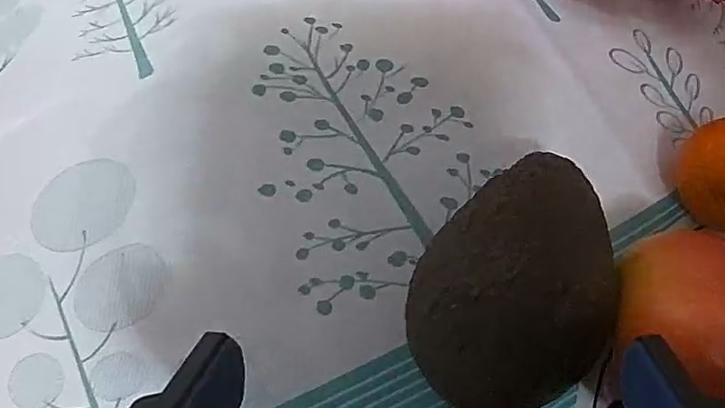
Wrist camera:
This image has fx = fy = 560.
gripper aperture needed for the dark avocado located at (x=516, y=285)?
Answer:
~6.6 centimeters
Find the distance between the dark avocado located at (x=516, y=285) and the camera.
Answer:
~13.0 centimeters
